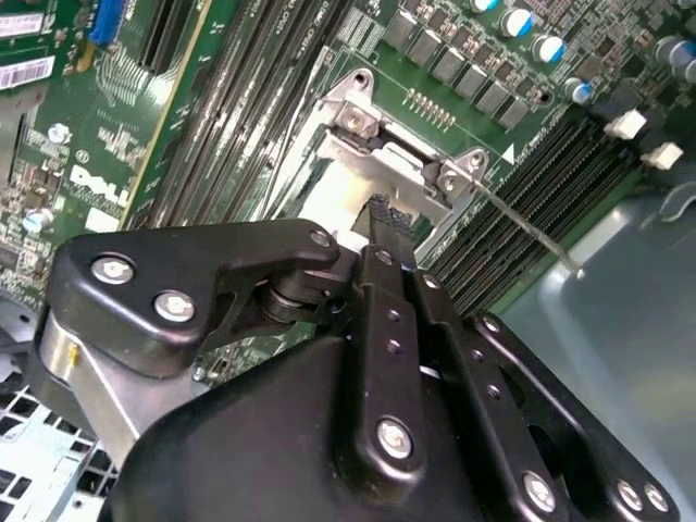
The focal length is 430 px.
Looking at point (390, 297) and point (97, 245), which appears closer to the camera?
point (97, 245)

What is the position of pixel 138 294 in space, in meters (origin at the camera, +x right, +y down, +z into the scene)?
(-0.033, 0.006, 0.068)

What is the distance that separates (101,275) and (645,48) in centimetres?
18.3

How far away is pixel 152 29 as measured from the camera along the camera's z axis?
0.473 ft

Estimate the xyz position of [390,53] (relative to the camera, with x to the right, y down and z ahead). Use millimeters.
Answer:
(16, -74, 154)

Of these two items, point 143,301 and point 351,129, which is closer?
point 143,301

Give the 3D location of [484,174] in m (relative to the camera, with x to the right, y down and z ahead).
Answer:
(0.057, -0.035, 0.177)

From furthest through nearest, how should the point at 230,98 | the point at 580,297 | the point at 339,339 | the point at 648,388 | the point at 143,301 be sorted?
the point at 580,297
the point at 230,98
the point at 648,388
the point at 339,339
the point at 143,301

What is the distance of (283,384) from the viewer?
2.78 inches

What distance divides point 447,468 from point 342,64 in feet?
0.448

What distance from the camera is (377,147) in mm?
169

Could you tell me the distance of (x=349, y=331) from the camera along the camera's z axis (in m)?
0.093

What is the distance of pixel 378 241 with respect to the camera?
0.138 m

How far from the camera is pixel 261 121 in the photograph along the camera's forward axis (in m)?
0.167

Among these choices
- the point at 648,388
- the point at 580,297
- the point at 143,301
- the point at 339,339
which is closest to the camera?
the point at 143,301

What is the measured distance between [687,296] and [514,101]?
0.088 metres

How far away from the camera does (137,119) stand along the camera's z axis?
0.170 metres

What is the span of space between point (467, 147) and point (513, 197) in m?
0.030

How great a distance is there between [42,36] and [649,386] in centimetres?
21.4

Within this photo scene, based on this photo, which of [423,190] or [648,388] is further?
[423,190]

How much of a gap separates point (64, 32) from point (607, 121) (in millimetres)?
177

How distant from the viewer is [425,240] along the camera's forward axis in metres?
0.181

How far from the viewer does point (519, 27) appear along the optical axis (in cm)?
14.1
